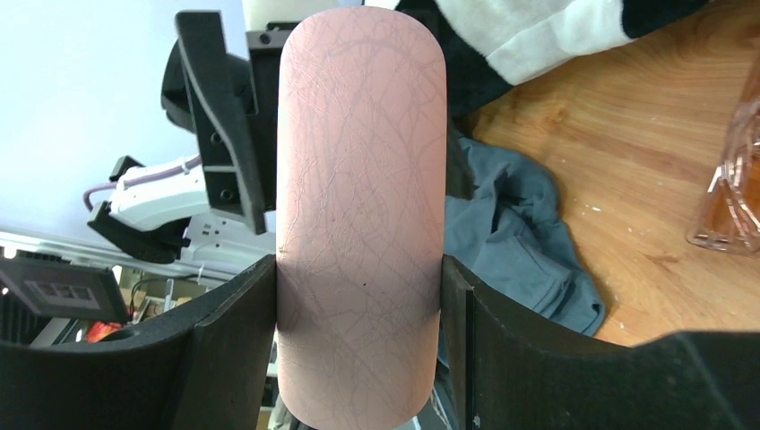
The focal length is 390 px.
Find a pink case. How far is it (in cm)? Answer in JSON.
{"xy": [362, 69], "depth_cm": 12.0}
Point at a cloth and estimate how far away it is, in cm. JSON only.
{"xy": [507, 39], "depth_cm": 36.2}
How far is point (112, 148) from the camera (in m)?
0.762
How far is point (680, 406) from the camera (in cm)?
3.6
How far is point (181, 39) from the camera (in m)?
0.181
